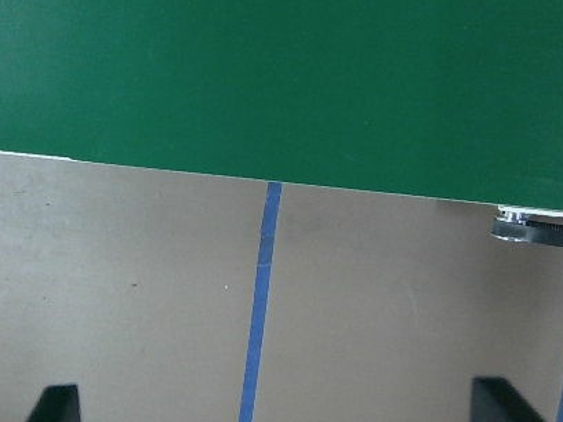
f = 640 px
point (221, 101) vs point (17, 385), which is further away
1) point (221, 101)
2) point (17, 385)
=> 2)
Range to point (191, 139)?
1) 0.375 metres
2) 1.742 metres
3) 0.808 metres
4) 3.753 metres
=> 1)
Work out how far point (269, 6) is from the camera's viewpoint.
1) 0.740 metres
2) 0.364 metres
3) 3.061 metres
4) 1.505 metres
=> 2)
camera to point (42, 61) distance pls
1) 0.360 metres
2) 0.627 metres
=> 1)
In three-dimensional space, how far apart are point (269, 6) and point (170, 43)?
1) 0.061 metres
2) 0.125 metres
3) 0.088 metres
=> 1)
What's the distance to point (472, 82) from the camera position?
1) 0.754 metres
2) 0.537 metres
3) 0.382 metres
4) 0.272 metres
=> 3)
